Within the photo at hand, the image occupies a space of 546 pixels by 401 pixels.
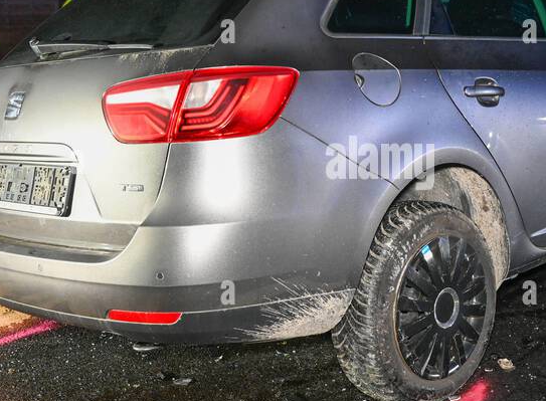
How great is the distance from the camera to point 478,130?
11.1ft

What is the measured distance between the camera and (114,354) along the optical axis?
13.3 ft

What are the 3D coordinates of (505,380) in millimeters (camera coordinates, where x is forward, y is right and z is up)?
(3550, 929, -722)

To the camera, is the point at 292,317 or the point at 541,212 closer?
the point at 292,317

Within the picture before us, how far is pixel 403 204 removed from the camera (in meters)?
3.26

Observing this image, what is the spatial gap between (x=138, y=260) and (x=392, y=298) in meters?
0.90

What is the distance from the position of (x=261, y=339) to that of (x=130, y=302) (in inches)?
17.4

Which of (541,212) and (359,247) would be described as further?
(541,212)

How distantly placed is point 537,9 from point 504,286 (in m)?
1.52

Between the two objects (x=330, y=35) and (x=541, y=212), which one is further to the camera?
(x=541, y=212)

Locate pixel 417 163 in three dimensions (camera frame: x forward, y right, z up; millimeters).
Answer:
(3178, 513, 132)

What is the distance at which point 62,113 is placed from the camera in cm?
315

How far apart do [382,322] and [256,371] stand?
830mm

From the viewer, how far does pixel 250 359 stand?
3930 mm

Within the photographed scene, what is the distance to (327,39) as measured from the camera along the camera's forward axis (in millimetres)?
3070

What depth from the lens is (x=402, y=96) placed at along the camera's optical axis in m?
3.15

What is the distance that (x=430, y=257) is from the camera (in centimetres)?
328

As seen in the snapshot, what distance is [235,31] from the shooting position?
116 inches

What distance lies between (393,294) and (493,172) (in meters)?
0.69

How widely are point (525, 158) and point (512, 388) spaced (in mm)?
921

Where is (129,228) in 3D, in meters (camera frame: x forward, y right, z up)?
(2.92, -0.45, -0.09)
